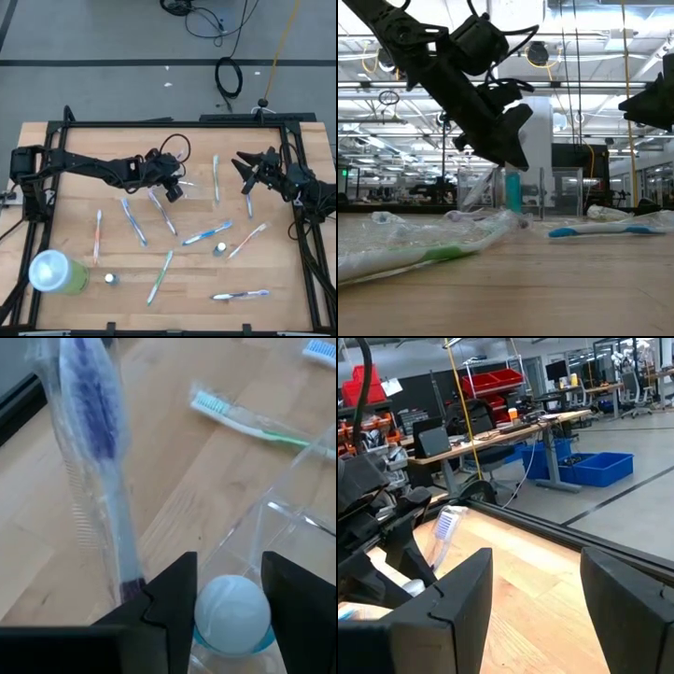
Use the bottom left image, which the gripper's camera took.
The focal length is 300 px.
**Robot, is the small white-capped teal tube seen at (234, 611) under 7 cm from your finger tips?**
yes

